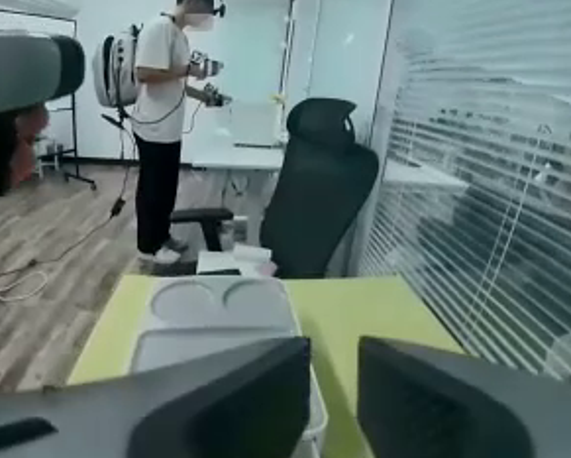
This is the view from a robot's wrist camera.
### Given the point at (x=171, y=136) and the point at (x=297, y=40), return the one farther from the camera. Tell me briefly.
The point at (x=297, y=40) lies farther out.

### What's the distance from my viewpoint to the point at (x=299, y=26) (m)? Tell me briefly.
The point at (x=299, y=26) sits about 2.25m away.

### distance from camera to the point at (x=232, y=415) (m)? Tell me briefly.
It's roughly 0.07m from the lens.

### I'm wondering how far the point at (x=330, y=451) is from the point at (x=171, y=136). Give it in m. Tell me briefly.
About 1.69m, straight-line.

